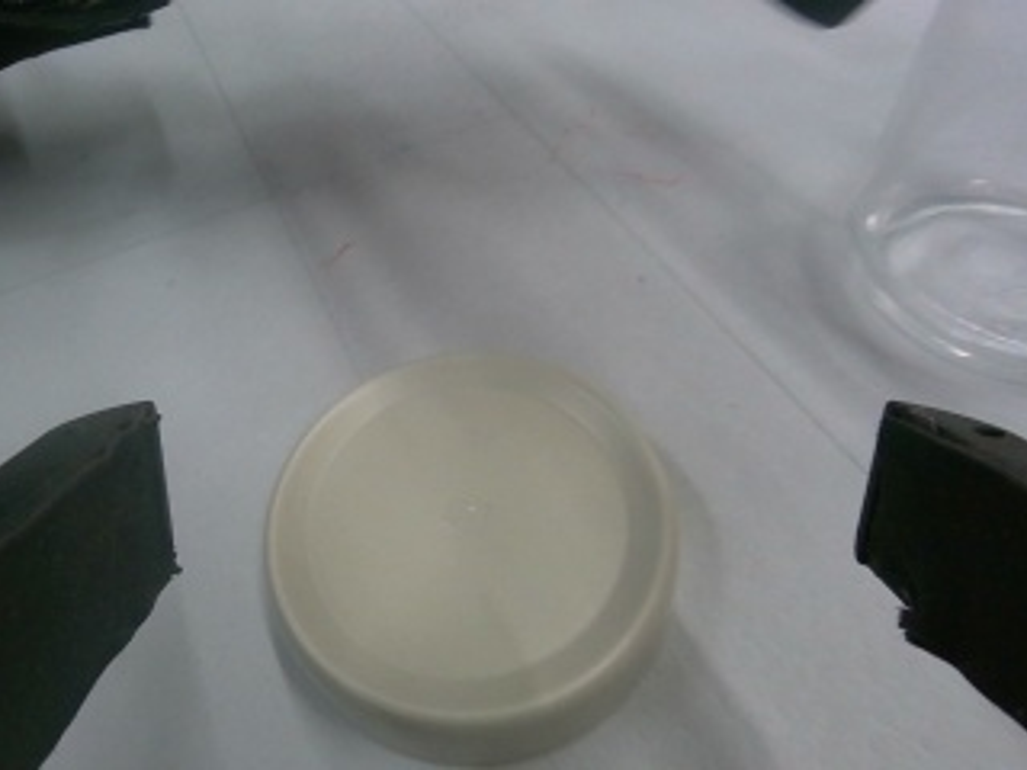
1 inch of clearance, enough for the round cream lid? Write 1 for yes and 0 for no.
0

From the camera, how far is the round cream lid? Answer in a sentence.
Looking through the camera, the round cream lid is about 5 inches away.

